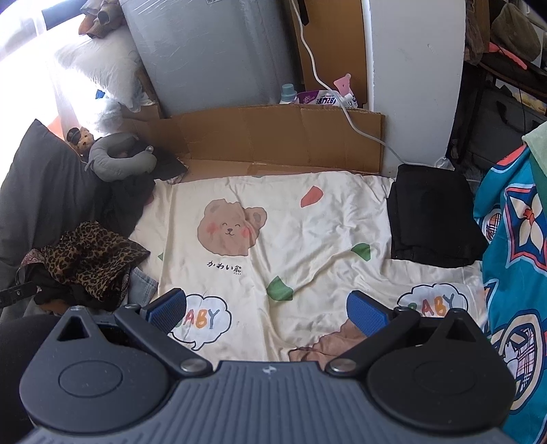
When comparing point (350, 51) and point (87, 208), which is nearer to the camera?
point (350, 51)

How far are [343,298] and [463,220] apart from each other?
0.370 meters

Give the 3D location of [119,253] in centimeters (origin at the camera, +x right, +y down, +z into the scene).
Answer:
(-46.0, 5.9, 67.4)

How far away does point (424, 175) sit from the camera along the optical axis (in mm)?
610

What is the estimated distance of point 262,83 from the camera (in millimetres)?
702

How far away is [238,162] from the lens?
3.010 feet

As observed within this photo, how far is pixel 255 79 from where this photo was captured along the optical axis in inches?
26.98

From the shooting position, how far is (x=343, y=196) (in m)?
0.681

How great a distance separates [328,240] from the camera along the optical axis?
61.9 cm

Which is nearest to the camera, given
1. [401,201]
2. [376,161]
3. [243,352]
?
[243,352]

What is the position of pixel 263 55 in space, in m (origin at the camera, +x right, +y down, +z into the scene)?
(-0.024, -0.544, 0.640)

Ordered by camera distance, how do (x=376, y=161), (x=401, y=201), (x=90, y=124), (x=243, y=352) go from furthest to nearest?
1. (x=90, y=124)
2. (x=376, y=161)
3. (x=401, y=201)
4. (x=243, y=352)

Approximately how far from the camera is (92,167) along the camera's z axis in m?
0.755

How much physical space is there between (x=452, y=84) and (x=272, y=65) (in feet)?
1.787

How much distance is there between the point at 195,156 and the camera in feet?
3.273

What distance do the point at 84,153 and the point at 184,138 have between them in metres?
0.431

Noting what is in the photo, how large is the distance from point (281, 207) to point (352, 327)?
0.382m

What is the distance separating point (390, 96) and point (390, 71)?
6.9 cm

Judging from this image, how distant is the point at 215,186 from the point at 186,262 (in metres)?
0.286

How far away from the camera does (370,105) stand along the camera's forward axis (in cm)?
61.2

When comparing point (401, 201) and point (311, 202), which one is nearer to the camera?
point (401, 201)

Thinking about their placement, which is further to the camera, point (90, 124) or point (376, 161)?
point (90, 124)

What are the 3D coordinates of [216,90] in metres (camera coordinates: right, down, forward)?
(-0.182, -0.474, 0.732)
